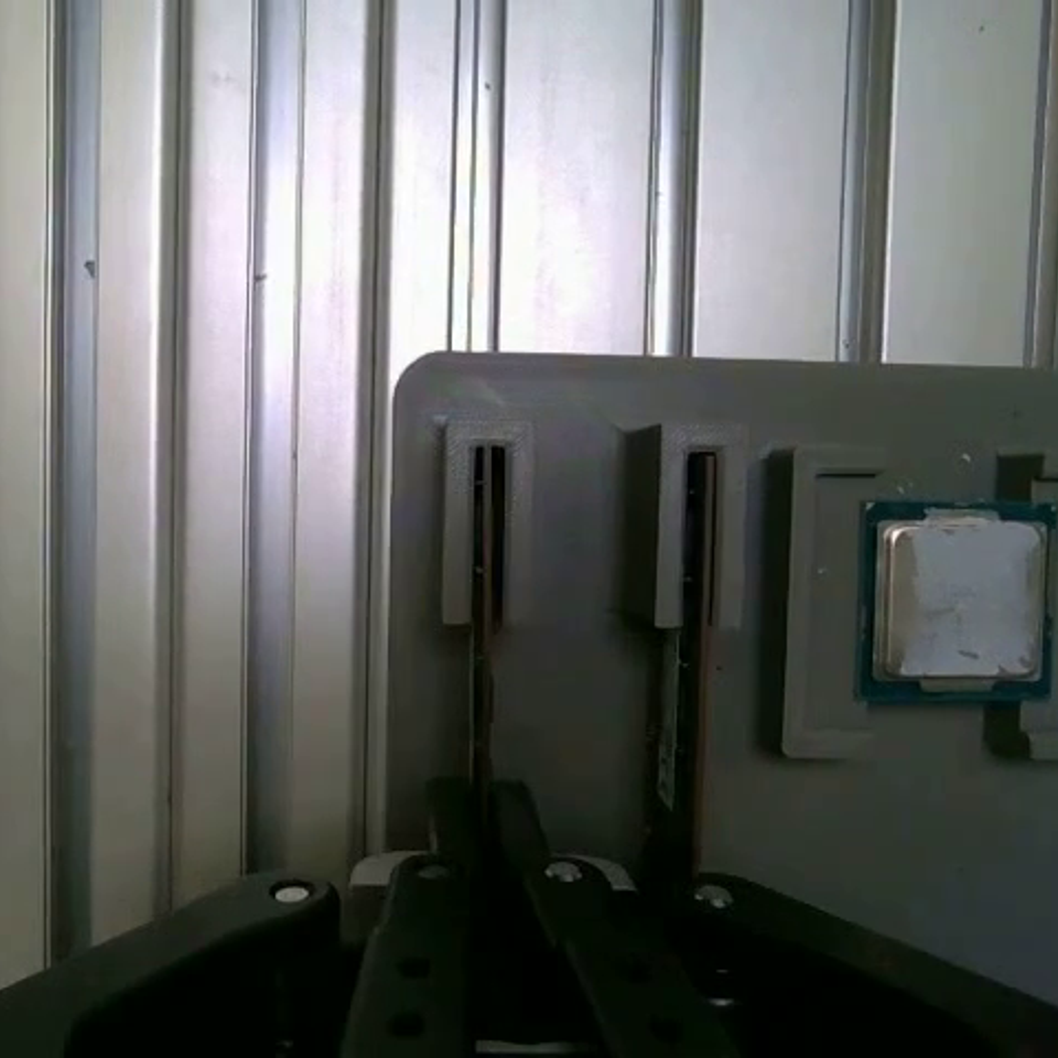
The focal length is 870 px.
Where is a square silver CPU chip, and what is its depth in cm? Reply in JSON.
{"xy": [962, 574], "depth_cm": 15.6}
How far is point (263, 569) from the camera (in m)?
0.173
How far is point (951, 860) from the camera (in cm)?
17.0
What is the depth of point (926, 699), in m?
0.160
